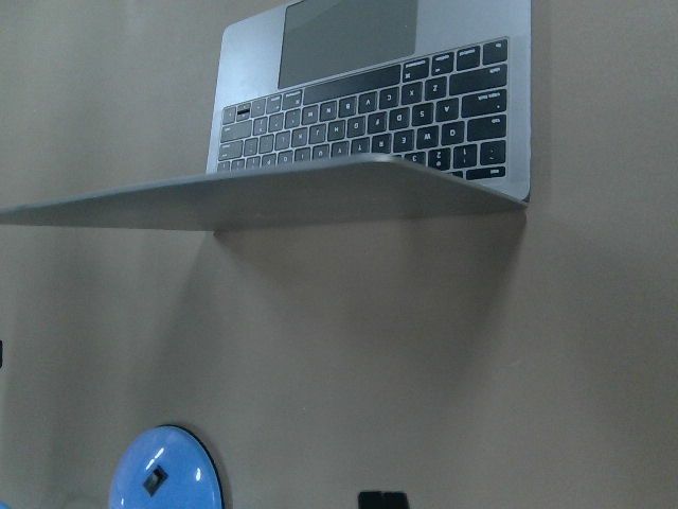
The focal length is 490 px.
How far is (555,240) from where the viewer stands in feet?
1.015

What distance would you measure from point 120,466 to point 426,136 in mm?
406

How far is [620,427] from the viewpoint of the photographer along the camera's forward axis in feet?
0.900

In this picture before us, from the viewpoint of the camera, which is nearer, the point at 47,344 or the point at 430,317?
the point at 430,317

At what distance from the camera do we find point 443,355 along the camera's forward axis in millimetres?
335

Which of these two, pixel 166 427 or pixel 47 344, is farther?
pixel 47 344

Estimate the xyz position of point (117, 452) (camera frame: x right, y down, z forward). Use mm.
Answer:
(-226, 202, 495)

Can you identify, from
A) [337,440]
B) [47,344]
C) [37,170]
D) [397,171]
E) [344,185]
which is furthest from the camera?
[37,170]

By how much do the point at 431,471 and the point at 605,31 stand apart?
308mm

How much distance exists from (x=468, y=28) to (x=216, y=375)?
35.3 cm

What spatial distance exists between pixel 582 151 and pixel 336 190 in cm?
18.7

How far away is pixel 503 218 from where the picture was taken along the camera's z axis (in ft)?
1.077

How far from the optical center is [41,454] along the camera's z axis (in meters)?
0.564

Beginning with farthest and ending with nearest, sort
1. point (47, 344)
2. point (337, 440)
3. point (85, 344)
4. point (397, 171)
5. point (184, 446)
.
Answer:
point (47, 344), point (85, 344), point (184, 446), point (337, 440), point (397, 171)

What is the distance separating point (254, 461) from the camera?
403 mm

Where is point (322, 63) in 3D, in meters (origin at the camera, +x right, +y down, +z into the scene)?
(-0.015, -0.165, 0.426)

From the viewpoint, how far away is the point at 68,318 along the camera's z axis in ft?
1.907

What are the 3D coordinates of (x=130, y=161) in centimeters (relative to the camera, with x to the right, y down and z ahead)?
(-24.3, -10.6, 56.8)

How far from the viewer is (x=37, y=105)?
71.9 centimetres

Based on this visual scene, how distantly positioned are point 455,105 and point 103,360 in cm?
44.5

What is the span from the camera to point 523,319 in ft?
1.022

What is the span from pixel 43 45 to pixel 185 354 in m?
0.583

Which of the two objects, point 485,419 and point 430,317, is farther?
point 430,317
